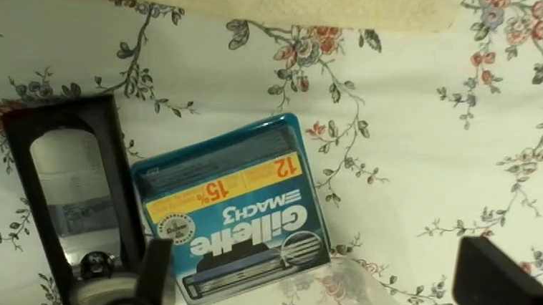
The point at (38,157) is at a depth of 0.281 m.
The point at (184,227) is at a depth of 0.306 m.
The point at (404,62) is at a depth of 0.301 m.
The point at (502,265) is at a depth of 0.142 m.
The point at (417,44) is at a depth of 0.298 m.
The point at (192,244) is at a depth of 0.310 m.
